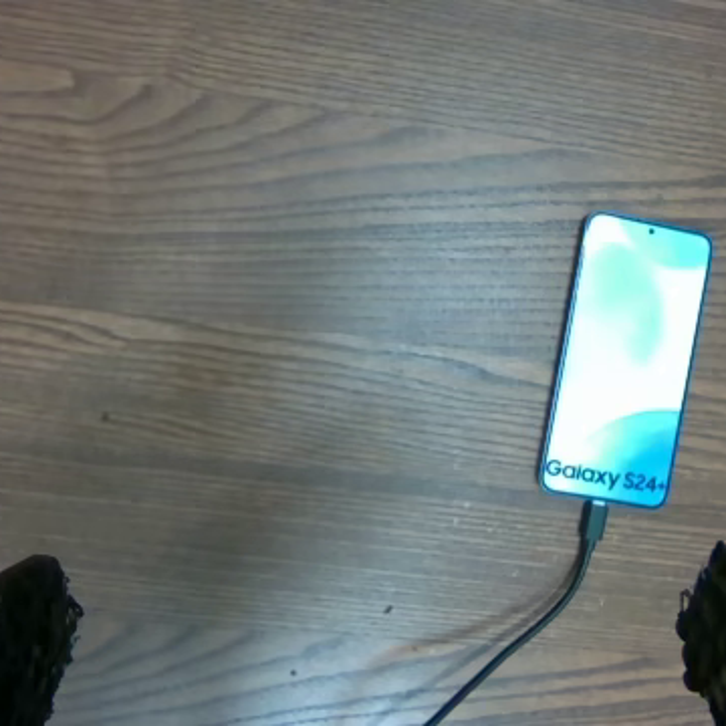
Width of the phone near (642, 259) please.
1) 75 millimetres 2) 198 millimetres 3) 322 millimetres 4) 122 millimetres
1
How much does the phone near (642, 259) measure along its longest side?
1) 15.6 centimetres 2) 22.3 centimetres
1
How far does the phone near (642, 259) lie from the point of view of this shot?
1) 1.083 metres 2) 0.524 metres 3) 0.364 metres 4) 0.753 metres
3
